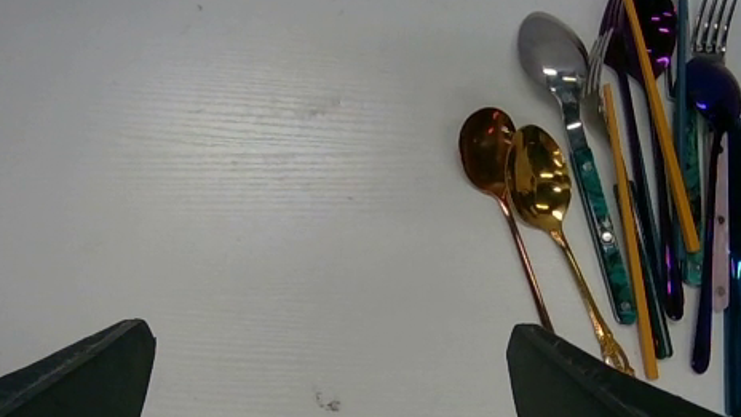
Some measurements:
To reach the purple spoon located at 653,24, which way would the copper spoon located at 487,142 need to slide across the image, right or left? right
what side of the gripper is the gold spoon located at 542,184 on, horizontally speaking, in this image? right
Assess: does a 16 cm forward motion of the gripper take the fingertips past the copper spoon located at 487,142? Answer yes or no. no
Judging by the picture, is the gripper right of the silver spoon located at 550,43 or left of it? left
Tell me whether the gold spoon located at 542,184 needs to go down or up in the image to reach the silver spoon located at 550,43. up
